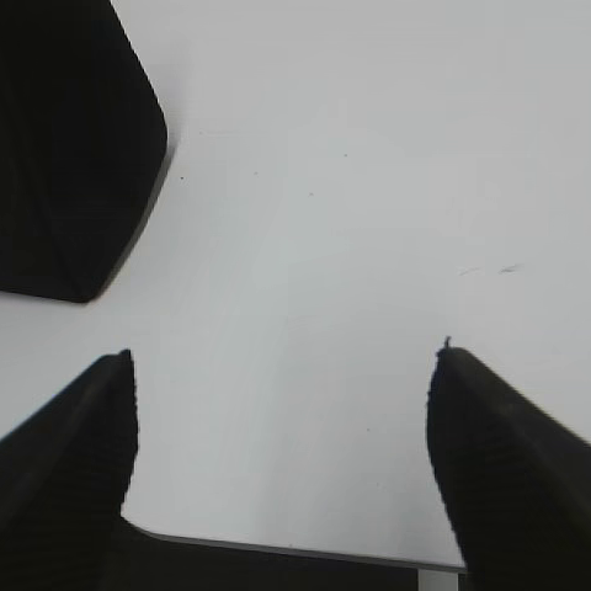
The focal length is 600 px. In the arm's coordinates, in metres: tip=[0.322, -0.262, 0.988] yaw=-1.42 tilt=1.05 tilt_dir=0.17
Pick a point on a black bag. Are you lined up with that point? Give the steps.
Black bag: at (30, 206)
Spot straight below the gripper: (295, 580)
Error right in the image: about -0.137 m
Error up in the image: about 0.172 m
Image right, in the arm's axes = (cos(yaw), sin(yaw)) = (cos(-1.42), sin(-1.42)) = (0.150, -0.989)
Image up, in the arm's axes = (-sin(yaw), cos(yaw)) = (0.989, 0.150)
Move = error right * image right + error up * image up = -0.137 * (0.150, -0.989) + 0.172 * (0.989, 0.150) = (0.150, 0.161) m
New position = tip + move = (0.322, -0.262) + (0.150, 0.161) = (0.472, -0.101) m
Length of the move = sqrt(0.150^2 + 0.161^2) = 0.220 m
Lined up (within 0.02 m)? 0.220 >= 0.02, so no
